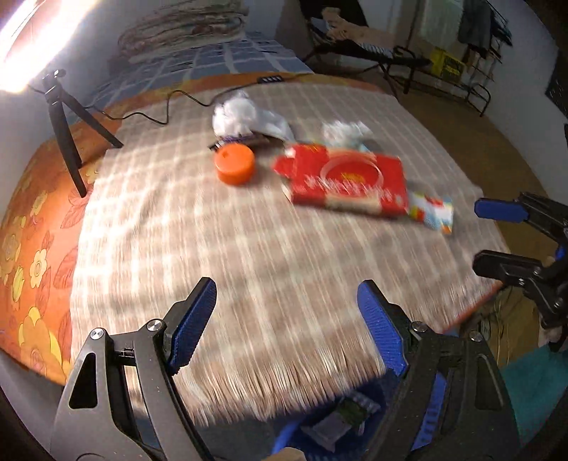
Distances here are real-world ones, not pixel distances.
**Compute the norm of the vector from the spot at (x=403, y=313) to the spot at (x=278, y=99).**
~40.9 cm

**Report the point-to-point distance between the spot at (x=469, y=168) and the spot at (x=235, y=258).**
~133.8 cm

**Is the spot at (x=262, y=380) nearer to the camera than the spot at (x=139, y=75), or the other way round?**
The spot at (x=262, y=380)

